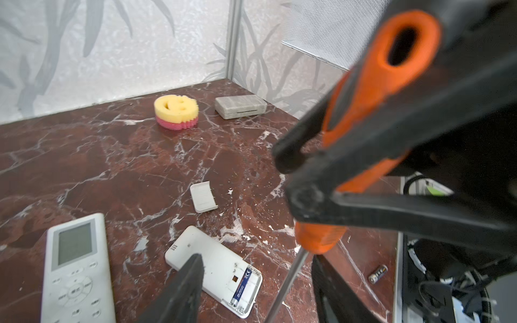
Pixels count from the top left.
[INFO] the small white cover seen at x=203, y=197 grip opening (m): 0.04
[INFO] farther from lens, the white remote control seen at x=215, y=268 or the small white cover seen at x=203, y=197: small white cover
[INFO] viewer distance to the batteries seen at x=241, y=288 (m): 0.24
